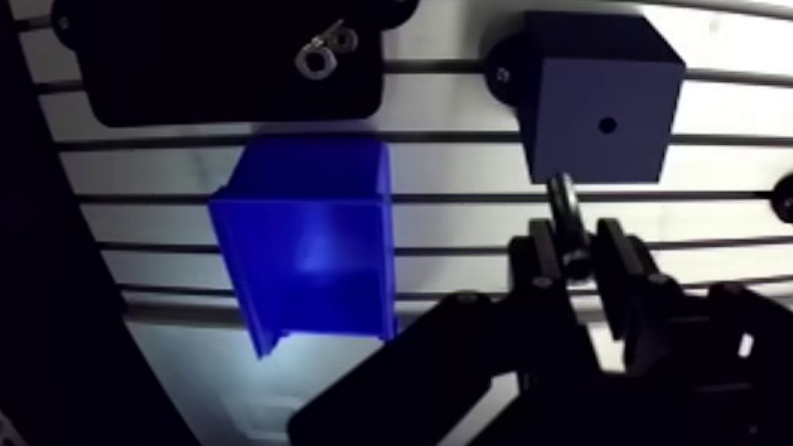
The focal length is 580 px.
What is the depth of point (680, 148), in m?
0.386
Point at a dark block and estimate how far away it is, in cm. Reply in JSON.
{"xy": [603, 95], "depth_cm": 27.9}
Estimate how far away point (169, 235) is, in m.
0.409
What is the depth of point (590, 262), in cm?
16.8
